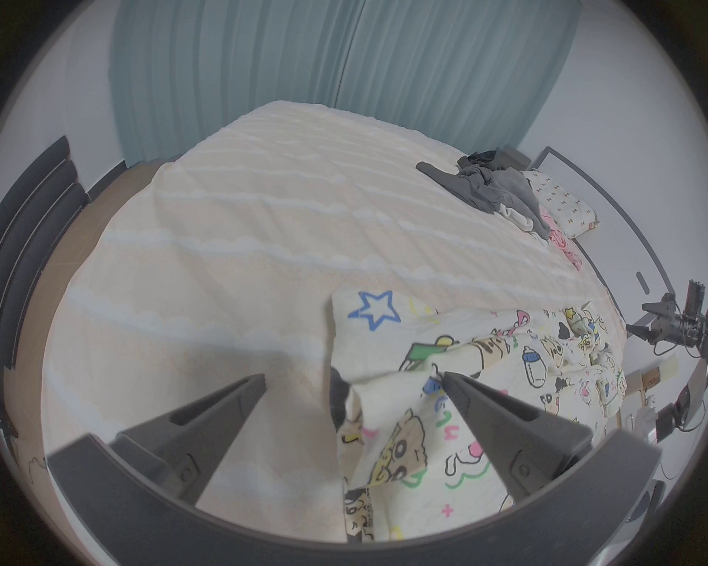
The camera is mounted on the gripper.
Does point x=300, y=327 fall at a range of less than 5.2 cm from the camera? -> No
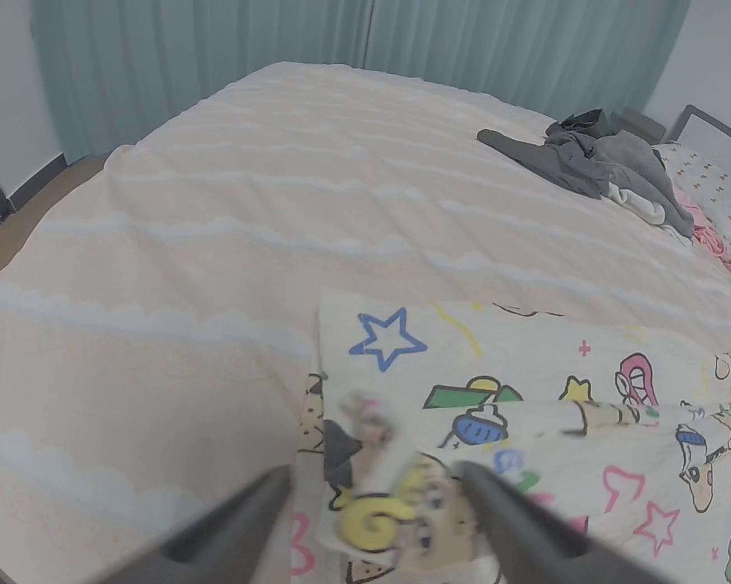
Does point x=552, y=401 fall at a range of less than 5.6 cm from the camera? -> No
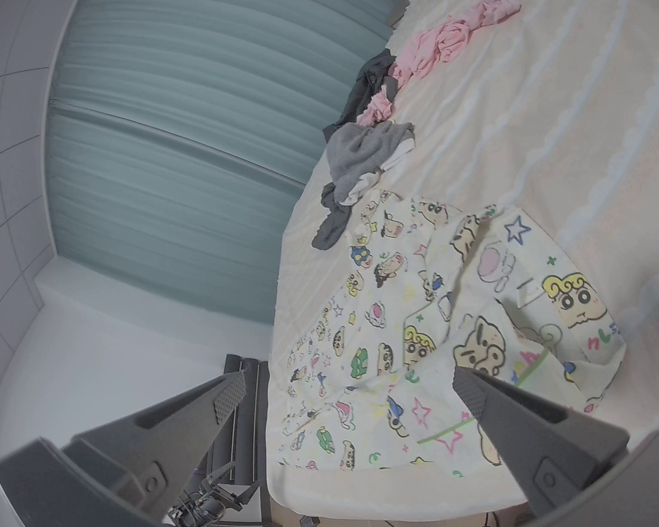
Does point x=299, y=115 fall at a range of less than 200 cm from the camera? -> Yes
